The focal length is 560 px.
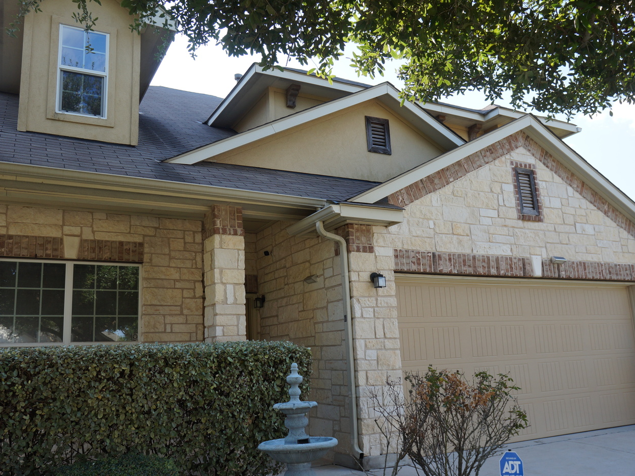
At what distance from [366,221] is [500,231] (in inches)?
107

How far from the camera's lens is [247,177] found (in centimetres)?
800

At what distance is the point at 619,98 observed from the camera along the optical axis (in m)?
8.31

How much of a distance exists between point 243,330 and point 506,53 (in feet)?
17.3

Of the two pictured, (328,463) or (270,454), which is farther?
(328,463)

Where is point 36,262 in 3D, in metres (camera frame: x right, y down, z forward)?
(-3.68, 0.32, 7.15)

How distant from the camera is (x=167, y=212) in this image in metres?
7.67

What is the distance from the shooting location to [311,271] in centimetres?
822

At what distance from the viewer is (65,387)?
14.9 ft

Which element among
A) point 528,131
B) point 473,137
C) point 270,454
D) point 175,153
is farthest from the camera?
point 473,137

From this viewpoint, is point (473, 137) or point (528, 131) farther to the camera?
point (473, 137)

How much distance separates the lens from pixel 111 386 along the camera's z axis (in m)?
4.76

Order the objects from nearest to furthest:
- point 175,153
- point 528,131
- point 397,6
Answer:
point 397,6
point 175,153
point 528,131

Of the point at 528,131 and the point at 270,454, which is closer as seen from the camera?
the point at 270,454

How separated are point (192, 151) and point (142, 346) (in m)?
3.52

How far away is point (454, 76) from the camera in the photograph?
8.68 metres

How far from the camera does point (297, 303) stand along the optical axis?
855 cm

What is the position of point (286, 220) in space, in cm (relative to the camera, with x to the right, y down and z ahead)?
(-47, -27, 852)

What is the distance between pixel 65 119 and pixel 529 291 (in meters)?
7.78

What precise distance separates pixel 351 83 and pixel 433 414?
23.7ft

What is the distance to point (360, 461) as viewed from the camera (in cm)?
691

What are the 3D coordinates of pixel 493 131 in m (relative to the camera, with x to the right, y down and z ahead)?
(2.91, -1.76, 9.35)

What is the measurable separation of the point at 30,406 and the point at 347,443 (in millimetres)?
4089
